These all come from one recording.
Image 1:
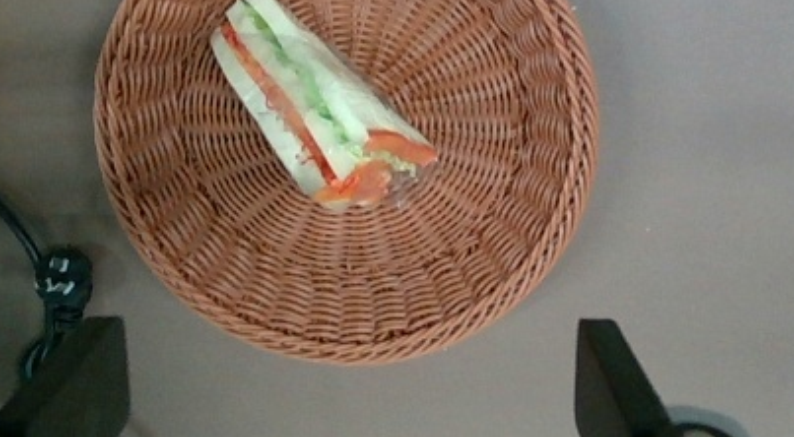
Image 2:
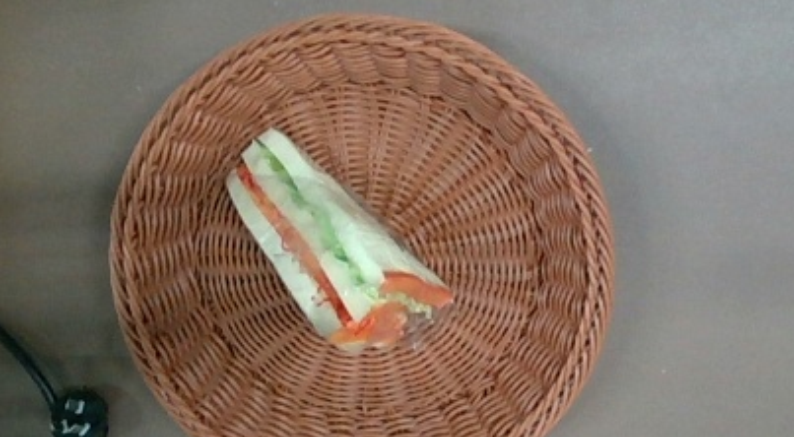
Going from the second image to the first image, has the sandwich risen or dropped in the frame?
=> Risen
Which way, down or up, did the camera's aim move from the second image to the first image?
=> Down
